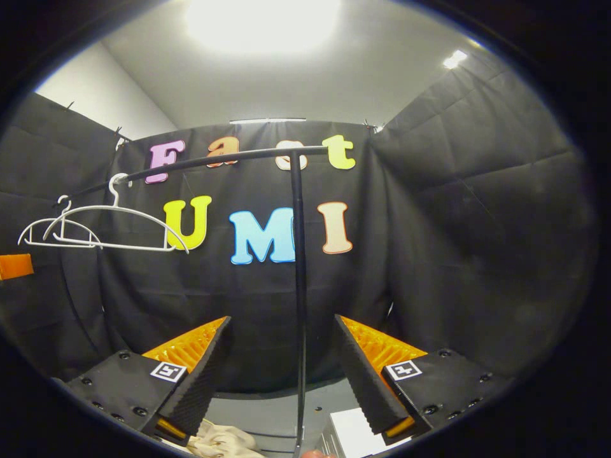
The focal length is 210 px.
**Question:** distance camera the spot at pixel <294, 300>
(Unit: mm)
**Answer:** Around 1040 mm.

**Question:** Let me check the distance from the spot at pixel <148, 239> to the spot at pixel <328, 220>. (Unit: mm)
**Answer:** Around 1043 mm.

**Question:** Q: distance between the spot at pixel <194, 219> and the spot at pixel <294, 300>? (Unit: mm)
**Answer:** Around 746 mm.

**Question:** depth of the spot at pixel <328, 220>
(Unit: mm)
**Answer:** Around 1116 mm.

